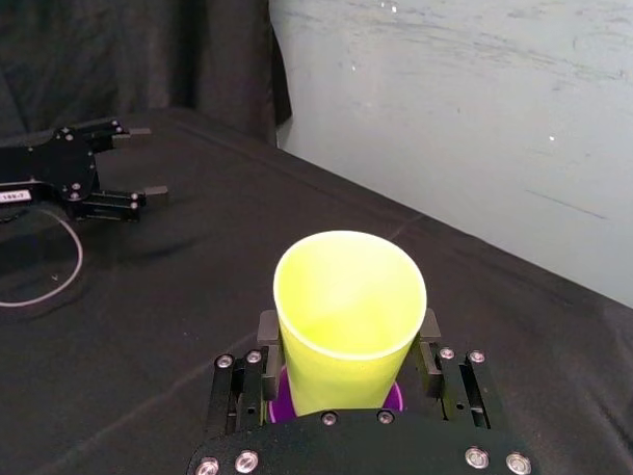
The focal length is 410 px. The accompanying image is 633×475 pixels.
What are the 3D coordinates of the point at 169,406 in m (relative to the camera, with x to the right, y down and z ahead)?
(-0.100, 0.116, 0.276)

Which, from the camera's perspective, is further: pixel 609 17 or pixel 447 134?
pixel 447 134

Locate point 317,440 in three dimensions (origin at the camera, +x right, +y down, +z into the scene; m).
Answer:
(0.000, 0.059, 0.118)

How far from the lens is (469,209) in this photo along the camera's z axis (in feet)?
2.469

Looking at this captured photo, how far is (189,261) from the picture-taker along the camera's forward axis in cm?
40.8

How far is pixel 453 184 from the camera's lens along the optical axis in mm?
757

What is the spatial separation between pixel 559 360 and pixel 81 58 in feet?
2.608

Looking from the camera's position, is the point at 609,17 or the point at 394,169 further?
the point at 394,169

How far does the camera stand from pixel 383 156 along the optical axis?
85.9 cm

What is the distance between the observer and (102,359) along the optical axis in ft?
1.008

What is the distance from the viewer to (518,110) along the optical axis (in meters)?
0.622

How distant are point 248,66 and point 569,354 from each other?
77.9cm

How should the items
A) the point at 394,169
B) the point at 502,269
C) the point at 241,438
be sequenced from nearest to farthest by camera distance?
the point at 241,438, the point at 502,269, the point at 394,169

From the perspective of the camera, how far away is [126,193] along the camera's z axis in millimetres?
329

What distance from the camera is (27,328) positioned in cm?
33.0

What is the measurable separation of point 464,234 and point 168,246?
1.054 feet

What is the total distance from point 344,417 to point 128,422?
205mm
